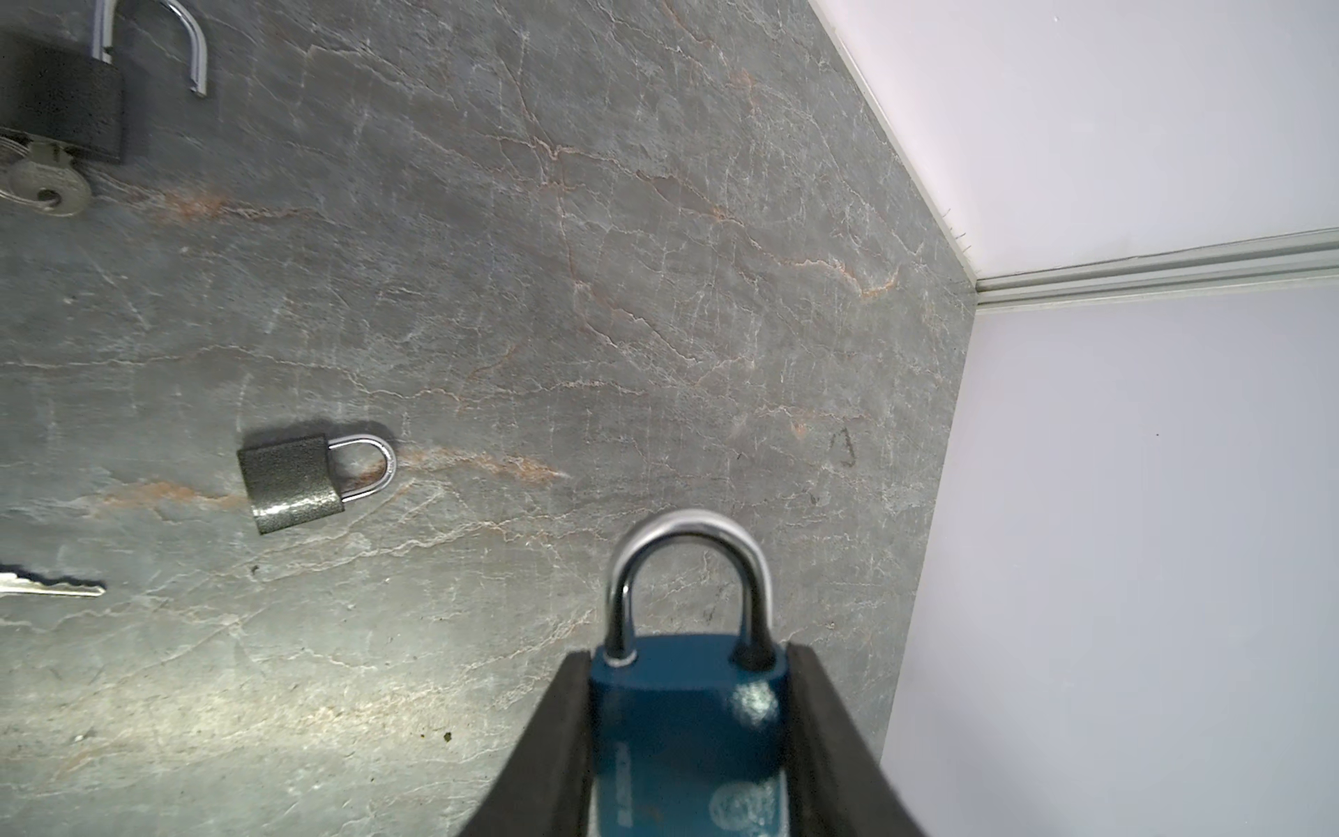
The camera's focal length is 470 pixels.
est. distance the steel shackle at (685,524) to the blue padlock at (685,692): 26 millimeters
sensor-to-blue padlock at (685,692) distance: 79 millimeters
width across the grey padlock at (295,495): 31 millimeters
